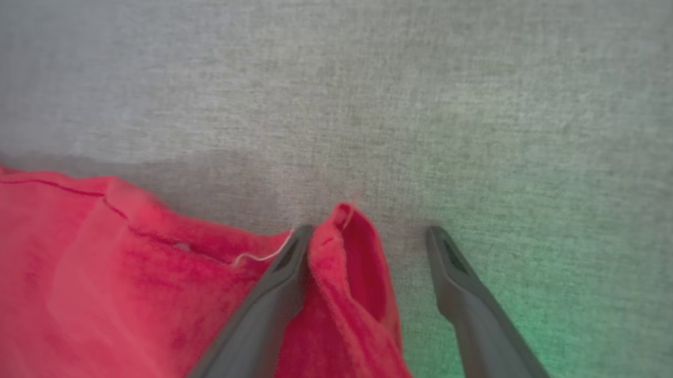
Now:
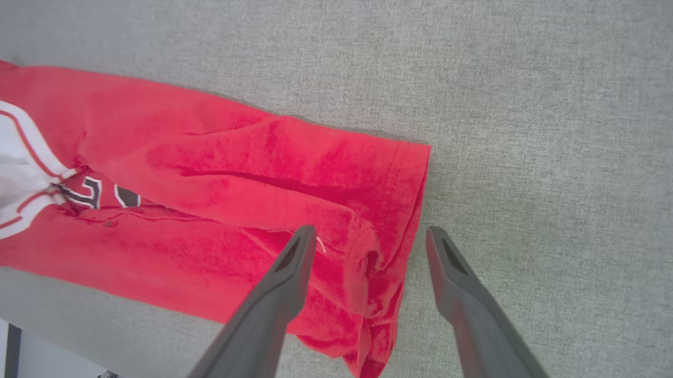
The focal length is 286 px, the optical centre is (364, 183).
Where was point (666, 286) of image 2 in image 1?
out of view
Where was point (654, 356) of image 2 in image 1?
out of view
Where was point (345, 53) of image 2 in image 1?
hidden
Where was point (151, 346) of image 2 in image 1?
out of view
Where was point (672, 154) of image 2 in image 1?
out of view
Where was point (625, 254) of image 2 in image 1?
out of view
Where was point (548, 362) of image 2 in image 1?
out of view
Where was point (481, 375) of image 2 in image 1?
on the gripper
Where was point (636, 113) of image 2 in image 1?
out of view
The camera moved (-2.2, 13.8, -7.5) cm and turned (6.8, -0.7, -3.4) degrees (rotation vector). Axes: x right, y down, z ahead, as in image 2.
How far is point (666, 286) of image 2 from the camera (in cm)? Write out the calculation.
Match in image 1: out of view, so can't triangulate
Estimated depth ~ 13.2 cm
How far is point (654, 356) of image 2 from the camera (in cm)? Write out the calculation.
Match in image 1: out of view, so can't triangulate
Estimated depth ~ 13.2 cm
